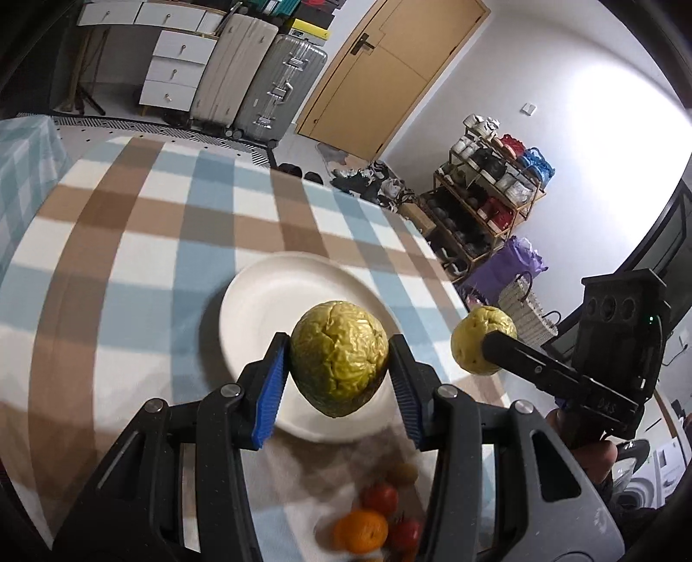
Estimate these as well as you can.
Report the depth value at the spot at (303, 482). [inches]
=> 6.1 in
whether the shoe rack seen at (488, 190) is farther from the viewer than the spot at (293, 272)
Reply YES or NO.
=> YES
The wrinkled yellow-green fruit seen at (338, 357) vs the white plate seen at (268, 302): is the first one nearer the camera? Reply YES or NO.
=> YES
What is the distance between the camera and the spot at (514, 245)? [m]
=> 1.263 m
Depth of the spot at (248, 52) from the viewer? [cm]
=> 102.8 cm
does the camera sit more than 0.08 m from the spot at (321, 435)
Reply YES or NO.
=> YES
